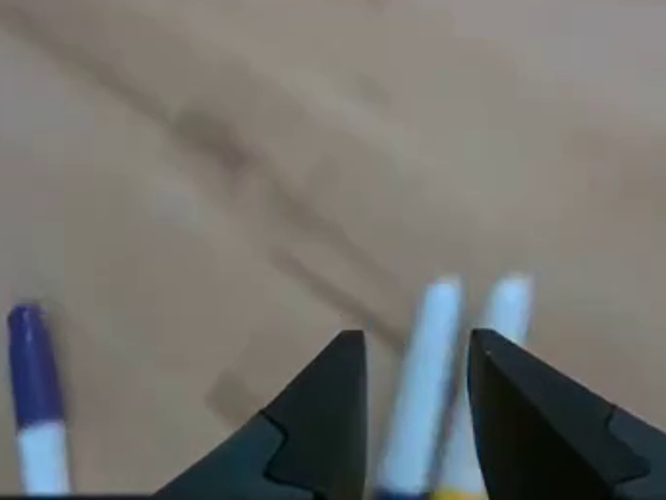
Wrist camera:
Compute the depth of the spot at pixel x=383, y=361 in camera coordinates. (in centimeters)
16.5
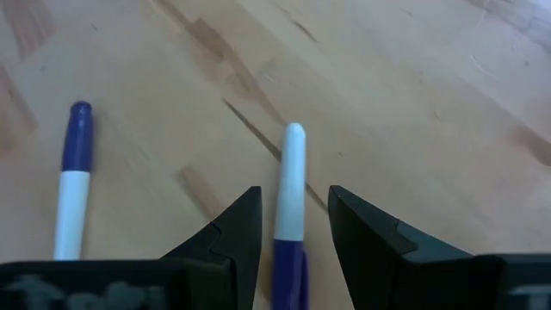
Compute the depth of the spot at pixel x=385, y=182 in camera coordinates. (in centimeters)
12.2
